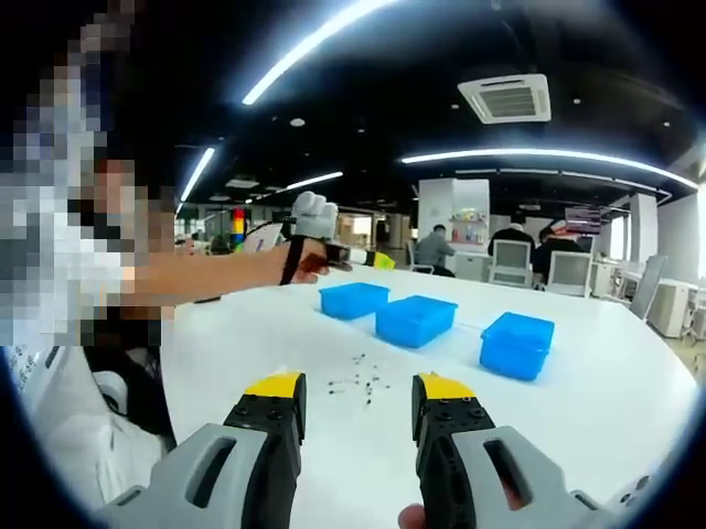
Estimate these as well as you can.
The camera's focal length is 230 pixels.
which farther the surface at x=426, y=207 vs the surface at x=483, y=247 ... The surface at x=426, y=207
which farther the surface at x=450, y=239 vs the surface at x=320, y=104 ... The surface at x=450, y=239
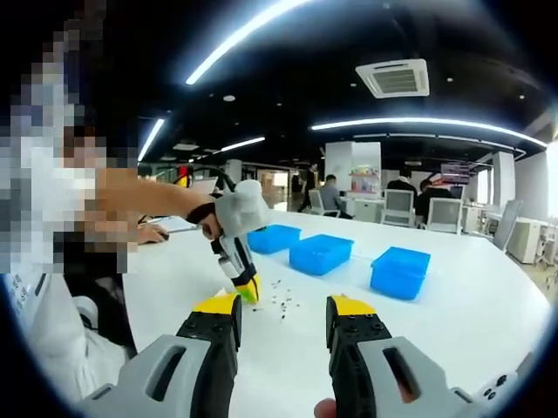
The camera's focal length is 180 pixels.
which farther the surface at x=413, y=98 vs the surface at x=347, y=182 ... The surface at x=347, y=182
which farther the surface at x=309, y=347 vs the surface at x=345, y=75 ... The surface at x=345, y=75
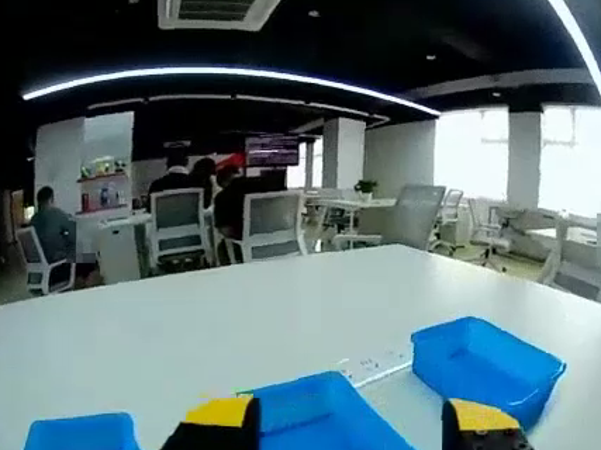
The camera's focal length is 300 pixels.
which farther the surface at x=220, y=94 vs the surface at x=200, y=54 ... The surface at x=220, y=94
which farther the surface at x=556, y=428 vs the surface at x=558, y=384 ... The surface at x=558, y=384
